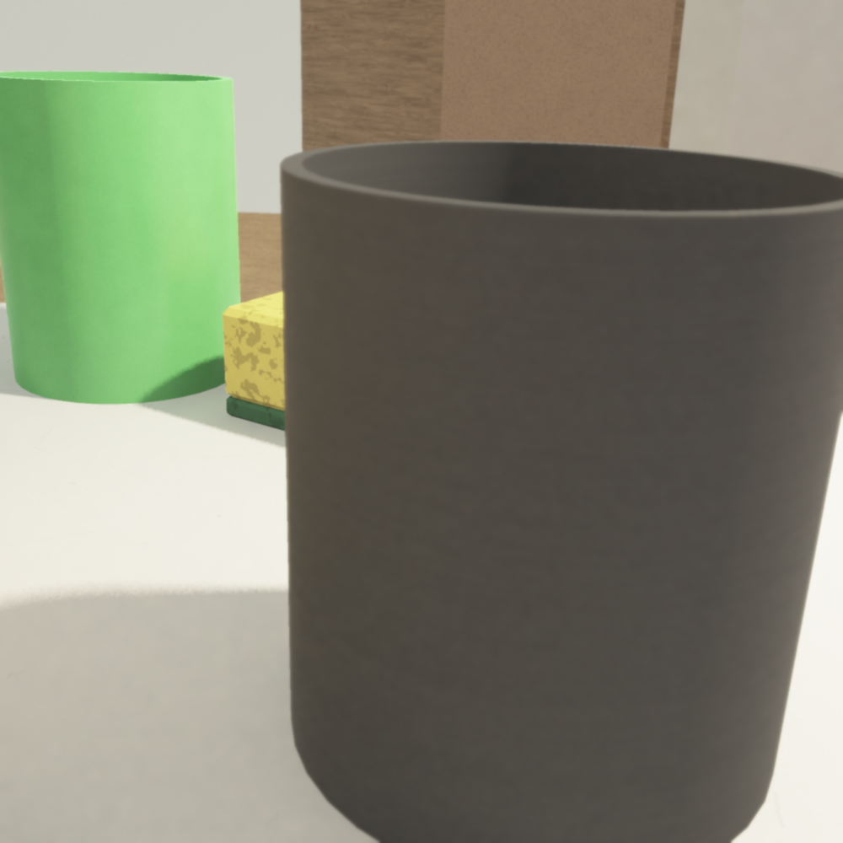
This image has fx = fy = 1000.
> Depth estimate for the mug near x=553, y=480, please.
about 11.9 cm
> Along the viewing direction, how far away is point x=623, y=725?
about 13.2 cm
> How far does point x=426, y=181 lie from the point of view of this shot?
about 18.1 cm
> Could you tell me how far apart point x=55, y=469 and the mug near x=553, y=480 really are?
about 19.1 cm
> What is the distance between the camera and point x=327, y=528?
about 14.0 cm
> For point x=185, y=136 and point x=760, y=626, whose distance to the camera is larger?
point x=185, y=136
> How far is point x=55, y=469 from me, looking through this camera?
about 27.2 cm
> Need depth of point x=33, y=382 from the camera.
about 32.7 cm
